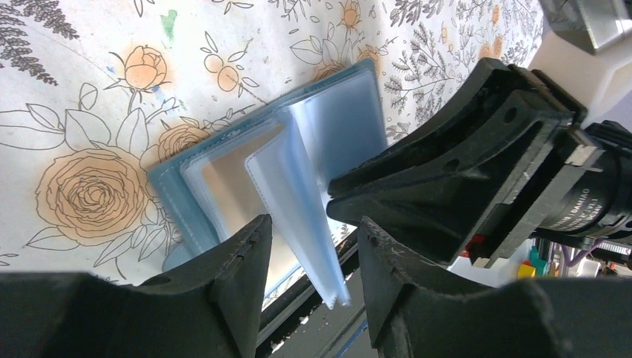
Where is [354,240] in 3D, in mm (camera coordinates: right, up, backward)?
(31, -49, -268)

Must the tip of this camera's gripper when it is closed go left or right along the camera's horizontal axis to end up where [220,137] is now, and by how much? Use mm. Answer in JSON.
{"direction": "left", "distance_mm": 47}

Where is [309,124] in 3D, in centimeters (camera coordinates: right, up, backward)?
(-0.5, 3.6, -19.6)

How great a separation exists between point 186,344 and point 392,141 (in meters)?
0.24

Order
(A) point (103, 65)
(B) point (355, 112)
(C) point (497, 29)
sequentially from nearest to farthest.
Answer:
1. (A) point (103, 65)
2. (B) point (355, 112)
3. (C) point (497, 29)

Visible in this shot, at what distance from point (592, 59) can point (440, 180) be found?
8.1cm

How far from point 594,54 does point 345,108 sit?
126 millimetres

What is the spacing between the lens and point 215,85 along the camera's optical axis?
15.9 centimetres

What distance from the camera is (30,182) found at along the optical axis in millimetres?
117

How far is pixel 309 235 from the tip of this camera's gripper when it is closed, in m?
0.008

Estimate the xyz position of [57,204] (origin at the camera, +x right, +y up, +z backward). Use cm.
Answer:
(-10.2, -0.9, -12.4)

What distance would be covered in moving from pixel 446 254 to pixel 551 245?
734mm

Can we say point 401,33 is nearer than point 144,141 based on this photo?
No

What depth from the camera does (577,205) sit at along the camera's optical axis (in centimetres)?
15.7

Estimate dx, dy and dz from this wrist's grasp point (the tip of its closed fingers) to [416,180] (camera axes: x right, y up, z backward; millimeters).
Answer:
(54, 20, -18)

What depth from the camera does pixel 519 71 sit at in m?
0.16

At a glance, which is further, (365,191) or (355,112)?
(355,112)

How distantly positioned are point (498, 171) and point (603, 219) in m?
0.07

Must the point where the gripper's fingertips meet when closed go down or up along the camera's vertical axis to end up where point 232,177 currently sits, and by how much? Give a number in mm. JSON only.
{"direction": "up", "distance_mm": 22}

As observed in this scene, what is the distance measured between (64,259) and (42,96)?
0.209ft

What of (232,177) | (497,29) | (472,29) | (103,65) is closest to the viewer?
(103,65)

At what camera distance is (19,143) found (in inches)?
4.47

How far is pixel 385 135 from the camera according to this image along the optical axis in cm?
24.7

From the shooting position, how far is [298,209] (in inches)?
5.81

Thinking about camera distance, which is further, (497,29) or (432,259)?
(497,29)

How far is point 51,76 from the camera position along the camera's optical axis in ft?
0.38

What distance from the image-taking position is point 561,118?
0.420 ft
